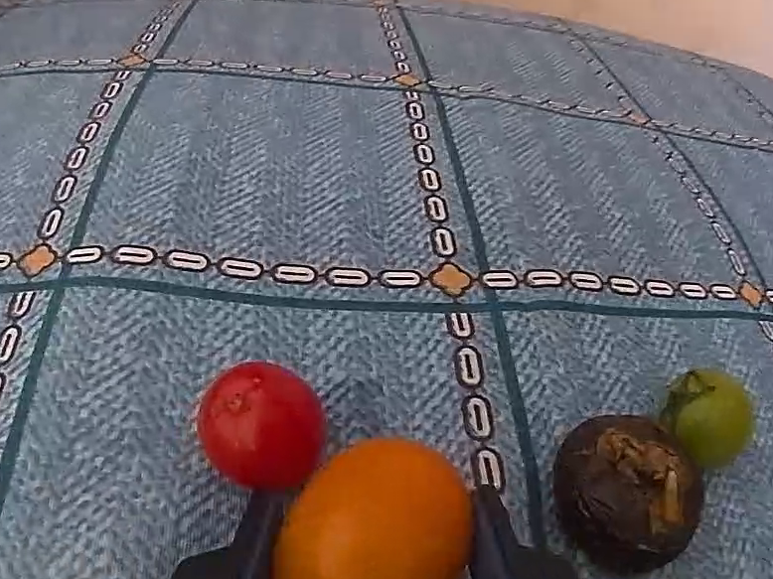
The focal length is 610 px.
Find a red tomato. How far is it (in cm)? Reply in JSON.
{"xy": [261, 420], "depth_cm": 12.1}
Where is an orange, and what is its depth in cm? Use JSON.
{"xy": [372, 550], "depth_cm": 10.0}
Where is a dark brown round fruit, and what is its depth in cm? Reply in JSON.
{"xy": [626, 488], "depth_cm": 12.5}
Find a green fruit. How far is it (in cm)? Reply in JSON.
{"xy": [708, 411], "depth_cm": 14.1}
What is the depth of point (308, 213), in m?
0.192
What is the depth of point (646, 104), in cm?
30.0
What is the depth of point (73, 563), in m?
0.111
